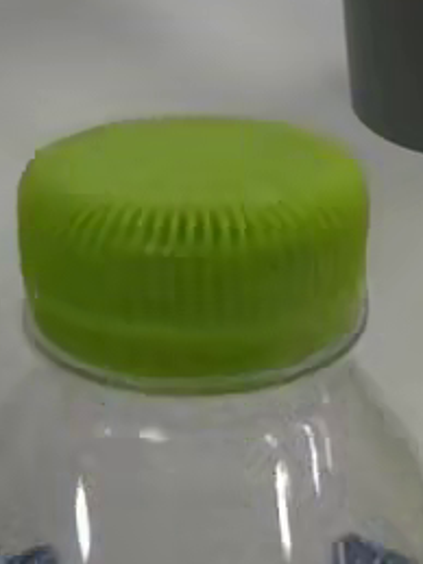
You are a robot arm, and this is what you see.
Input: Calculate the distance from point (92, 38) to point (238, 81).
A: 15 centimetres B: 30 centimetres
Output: A
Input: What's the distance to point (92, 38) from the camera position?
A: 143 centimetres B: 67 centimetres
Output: B
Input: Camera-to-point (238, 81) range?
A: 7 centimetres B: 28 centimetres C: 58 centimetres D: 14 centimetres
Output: C
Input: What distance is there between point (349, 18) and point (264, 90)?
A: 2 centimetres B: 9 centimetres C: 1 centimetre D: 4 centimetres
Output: B
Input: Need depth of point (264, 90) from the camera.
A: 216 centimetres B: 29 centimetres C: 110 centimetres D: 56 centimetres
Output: D
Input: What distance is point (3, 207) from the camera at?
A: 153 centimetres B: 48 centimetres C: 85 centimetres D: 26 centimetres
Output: B
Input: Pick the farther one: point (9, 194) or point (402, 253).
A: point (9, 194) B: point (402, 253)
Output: A
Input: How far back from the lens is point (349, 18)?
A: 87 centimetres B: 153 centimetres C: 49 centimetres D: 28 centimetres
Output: C
